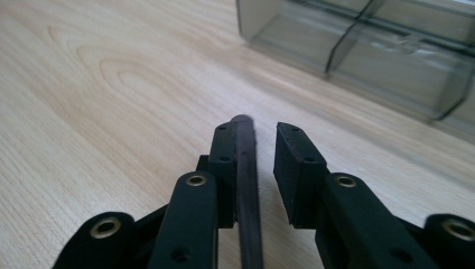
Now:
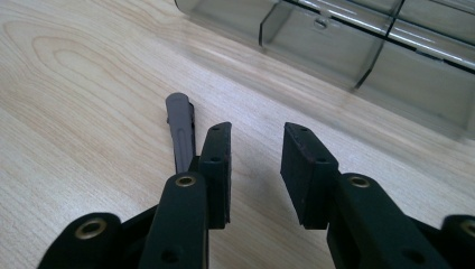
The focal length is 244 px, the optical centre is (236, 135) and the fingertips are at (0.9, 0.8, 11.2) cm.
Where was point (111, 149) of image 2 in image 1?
[167, 169]
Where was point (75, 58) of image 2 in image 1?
[137, 79]
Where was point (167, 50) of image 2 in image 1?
[227, 75]
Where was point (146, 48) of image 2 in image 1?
[206, 73]
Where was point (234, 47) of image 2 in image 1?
[295, 74]
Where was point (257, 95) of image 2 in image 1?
[322, 123]
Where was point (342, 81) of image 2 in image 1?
[421, 111]
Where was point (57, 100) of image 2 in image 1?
[117, 117]
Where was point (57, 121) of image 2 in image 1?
[115, 138]
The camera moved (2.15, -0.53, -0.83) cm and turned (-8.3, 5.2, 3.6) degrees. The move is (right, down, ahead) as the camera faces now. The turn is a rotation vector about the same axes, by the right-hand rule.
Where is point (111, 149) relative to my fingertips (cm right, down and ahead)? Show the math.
In image 1: (167, 169)
Lens distortion: small
Without the rotation = (167, 169) rotated by (8.3, -5.2, -3.6) degrees = (145, 139)
Shift in x = 145 - 111 = 34 px
Pixels from centre = 145 - 236 = -91 px
Depth = (focal length * move right - pixels from centre * move ahead) / shift = (244 * 2.15 - (-91) * (-0.83)) / 34 = (524.6 - 75.53) / 34 = 449.07 / 34 = 13.2 cm
Right of the camera = (x - centre x) * depth / focal length = (111 - 236) * 13.2 / 244 = -6.8 cm
Down from the camera = (y - centre y) * depth / focal length = (149 - 135) * 13.2 / 244 = 0.8 cm
Offset = (right, down, depth) - fingertips = (-6.8, 0.8, 13.2) - (0.9, 0.8, 11.2) = (-7.7, 0.0, 2.0) cm
Between the fingers? no
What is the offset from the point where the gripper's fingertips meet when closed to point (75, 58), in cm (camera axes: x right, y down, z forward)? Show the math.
In image 1: (137, 79)
Lens distortion: small
Without the rotation = (137, 79) rotated by (8.3, -5.2, -3.6) degrees = (100, 45)
Shift in x = 100 - 75 = 25 px
Pixels from centre = 100 - 236 = -136 px
Depth = (focal length * move right - pixels from centre * move ahead) / shift = (244 * 2.15 - (-136) * (-0.83)) / 25 = (524.6 - 112.88) / 25 = 411.72 / 25 = 16.5 cm
Right of the camera = (x - centre x) * depth / focal length = (75 - 236) * 16.5 / 244 = -10.9 cm
Down from the camera = (y - centre y) * depth / focal length = (58 - 135) * 16.5 / 244 = -5.2 cm
Offset = (right, down, depth) - fingertips = (-10.9, -5.2, 16.5) - (0.9, 0.8, 11.2) = (-11.8, -6.0, 5.3) cm
Between the fingers? no
